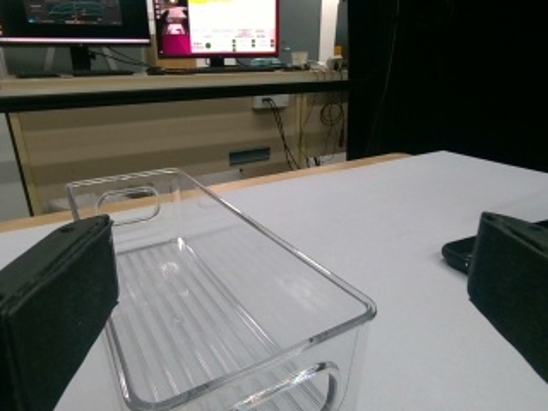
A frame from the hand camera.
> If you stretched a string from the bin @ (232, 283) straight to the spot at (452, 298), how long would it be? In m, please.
Somewhere around 0.17 meters.
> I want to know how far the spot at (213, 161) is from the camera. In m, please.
1.63 meters from the camera.
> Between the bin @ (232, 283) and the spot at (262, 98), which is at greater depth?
I'd go with the spot at (262, 98).
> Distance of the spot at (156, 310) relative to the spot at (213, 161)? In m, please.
About 1.40 meters.
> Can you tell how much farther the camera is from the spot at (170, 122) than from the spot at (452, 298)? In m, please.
It's 1.18 meters farther away.
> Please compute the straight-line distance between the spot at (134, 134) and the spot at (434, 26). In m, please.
That's roughly 1.21 meters.
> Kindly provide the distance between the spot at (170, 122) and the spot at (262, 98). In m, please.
About 0.42 meters.
